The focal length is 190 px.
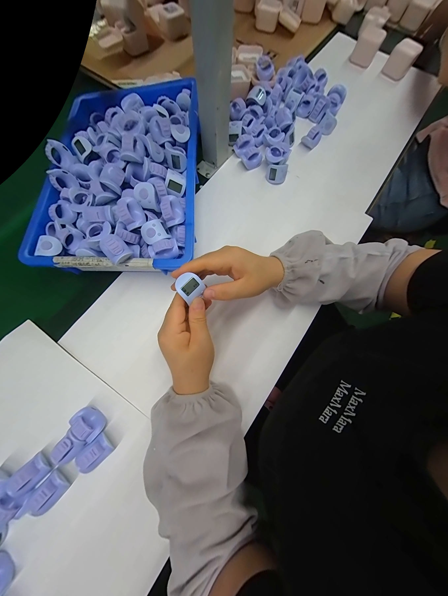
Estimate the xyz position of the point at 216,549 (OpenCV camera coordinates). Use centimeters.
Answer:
(-0.7, 24.6, 18.4)

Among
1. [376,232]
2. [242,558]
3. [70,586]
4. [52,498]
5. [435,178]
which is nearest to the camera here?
[242,558]

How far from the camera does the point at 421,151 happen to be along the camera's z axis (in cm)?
51.8

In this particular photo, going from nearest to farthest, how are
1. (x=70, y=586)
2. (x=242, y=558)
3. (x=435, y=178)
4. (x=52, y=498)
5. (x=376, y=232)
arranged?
(x=242, y=558) < (x=52, y=498) < (x=70, y=586) < (x=435, y=178) < (x=376, y=232)

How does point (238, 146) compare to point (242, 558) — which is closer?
point (242, 558)

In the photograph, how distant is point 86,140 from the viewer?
315mm

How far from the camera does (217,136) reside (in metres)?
0.334

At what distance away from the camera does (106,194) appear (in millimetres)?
280

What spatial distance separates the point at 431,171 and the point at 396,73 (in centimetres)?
25.8

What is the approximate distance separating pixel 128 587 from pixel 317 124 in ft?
3.051

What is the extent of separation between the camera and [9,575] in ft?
0.722

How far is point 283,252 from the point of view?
10.58 inches

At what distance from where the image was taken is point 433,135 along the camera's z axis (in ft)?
1.634

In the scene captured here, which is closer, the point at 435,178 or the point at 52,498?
the point at 52,498

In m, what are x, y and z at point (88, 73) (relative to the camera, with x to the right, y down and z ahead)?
(-0.322, -0.535, 0.450)

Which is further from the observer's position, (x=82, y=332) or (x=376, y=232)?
(x=376, y=232)

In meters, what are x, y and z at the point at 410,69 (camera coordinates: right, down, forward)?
(0.467, -0.574, 0.474)

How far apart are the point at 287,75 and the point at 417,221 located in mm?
539

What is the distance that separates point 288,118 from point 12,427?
70.6cm

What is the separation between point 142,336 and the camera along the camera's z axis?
0.371 meters

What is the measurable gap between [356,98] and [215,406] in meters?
0.896

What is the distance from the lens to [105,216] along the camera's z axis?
0.270 meters

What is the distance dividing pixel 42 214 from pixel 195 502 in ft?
1.412
